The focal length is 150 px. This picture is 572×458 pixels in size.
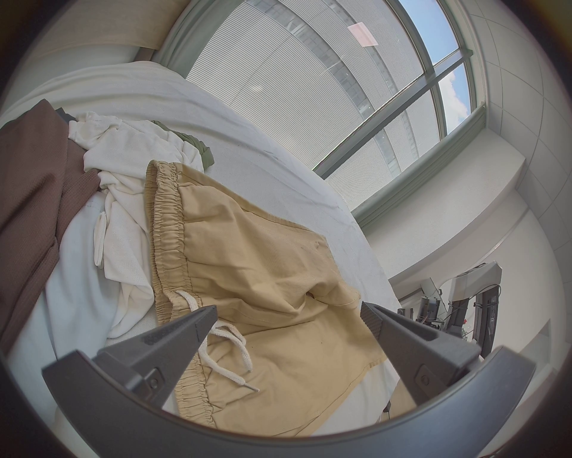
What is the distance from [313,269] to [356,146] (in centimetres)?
137.0

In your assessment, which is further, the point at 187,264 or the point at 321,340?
the point at 321,340

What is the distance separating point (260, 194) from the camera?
387 mm

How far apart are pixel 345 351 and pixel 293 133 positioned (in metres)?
1.365

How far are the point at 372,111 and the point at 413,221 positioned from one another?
1.349 metres

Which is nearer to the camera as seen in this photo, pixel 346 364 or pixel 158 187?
pixel 158 187

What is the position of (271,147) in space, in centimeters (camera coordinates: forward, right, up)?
(76.8, -8.1, 43.7)

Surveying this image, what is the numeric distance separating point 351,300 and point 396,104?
163.2cm

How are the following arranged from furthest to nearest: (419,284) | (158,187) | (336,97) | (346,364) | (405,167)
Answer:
(419,284), (405,167), (336,97), (346,364), (158,187)

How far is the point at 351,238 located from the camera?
0.802m

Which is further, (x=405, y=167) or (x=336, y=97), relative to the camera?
(x=405, y=167)

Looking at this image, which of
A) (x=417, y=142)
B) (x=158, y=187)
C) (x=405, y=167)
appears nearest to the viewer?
(x=158, y=187)

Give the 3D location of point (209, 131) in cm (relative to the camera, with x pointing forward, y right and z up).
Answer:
(38.6, -23.0, 29.1)

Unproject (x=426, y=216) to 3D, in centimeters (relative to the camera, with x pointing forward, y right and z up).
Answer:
(147.9, 170.0, 15.8)

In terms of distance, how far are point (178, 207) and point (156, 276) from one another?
7.0 centimetres

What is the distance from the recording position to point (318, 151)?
1.310m

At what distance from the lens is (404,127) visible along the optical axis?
1119 mm

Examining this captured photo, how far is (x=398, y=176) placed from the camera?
1.485 metres

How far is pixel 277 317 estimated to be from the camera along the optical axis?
17.1 cm

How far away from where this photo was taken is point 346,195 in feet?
5.555

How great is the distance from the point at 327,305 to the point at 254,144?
2.113 feet

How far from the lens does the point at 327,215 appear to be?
715mm

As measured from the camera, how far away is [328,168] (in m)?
1.361
